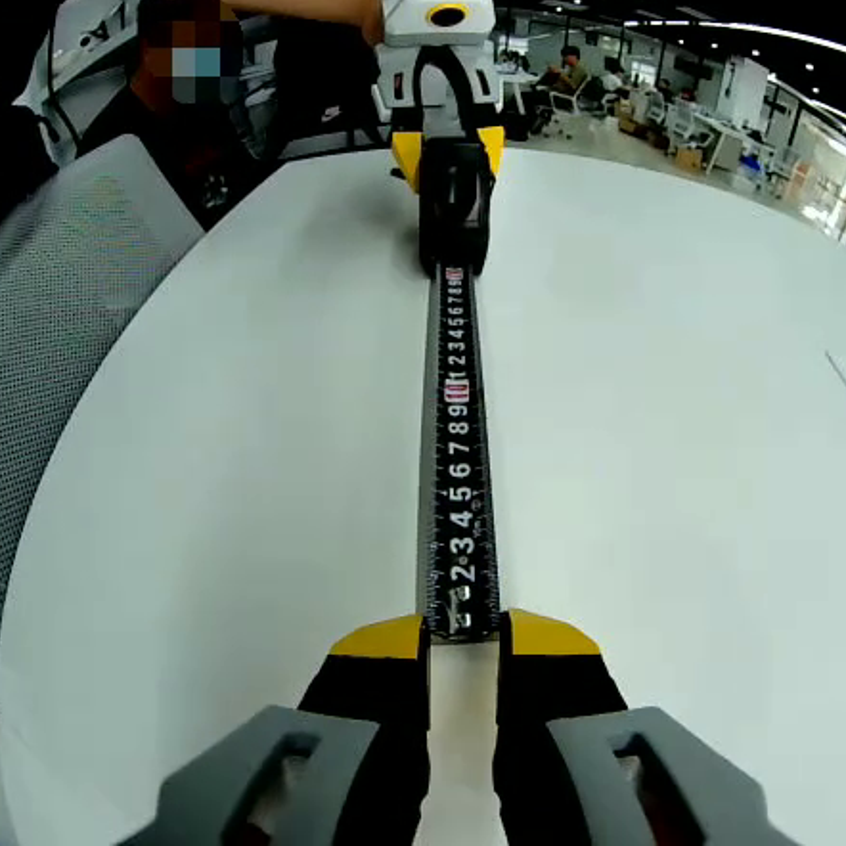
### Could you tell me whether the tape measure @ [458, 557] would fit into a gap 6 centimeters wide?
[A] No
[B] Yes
[B]

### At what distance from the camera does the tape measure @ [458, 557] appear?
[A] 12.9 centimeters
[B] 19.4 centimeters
[A]

